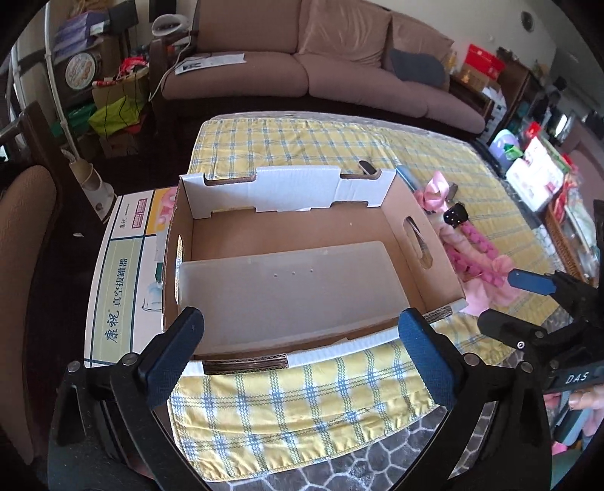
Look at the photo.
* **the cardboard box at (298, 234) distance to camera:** 25.8 centimeters
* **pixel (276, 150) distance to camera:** 35.5 centimeters
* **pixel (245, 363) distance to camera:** 13.5 centimeters
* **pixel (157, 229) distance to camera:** 39.3 centimeters
